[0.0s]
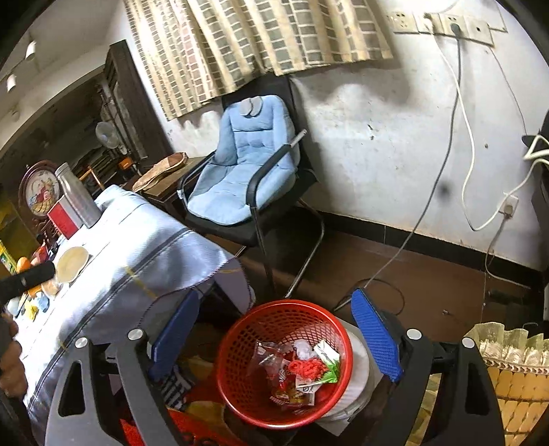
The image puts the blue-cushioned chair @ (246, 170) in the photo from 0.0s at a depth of 100.1 cm.
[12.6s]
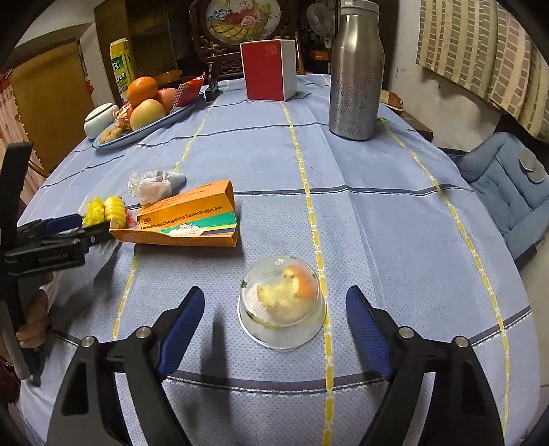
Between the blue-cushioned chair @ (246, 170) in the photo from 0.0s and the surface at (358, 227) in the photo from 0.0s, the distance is 64.5 cm.
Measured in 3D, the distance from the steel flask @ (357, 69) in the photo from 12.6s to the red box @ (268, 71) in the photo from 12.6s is 22.9 cm.
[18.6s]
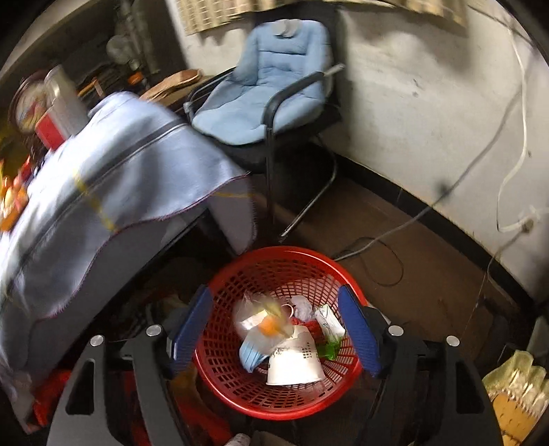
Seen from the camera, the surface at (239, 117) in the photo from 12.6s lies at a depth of 35.7 cm.
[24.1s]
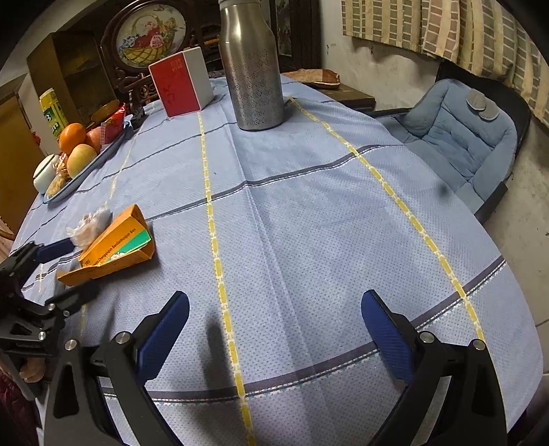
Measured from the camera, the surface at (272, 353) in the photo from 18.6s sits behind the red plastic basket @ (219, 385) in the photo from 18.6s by 7.3 cm.
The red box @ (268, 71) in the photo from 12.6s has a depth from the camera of 36.3 cm.
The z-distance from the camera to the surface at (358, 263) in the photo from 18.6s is 81.9 cm.
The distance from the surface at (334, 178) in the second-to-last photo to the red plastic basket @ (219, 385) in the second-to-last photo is 102.5 cm.
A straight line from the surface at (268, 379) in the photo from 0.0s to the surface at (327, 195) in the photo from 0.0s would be 91.2 cm long.
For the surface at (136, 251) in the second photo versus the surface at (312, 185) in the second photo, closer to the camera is the surface at (136, 251) in the second photo.
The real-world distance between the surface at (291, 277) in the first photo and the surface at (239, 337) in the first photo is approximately 74.8 cm.
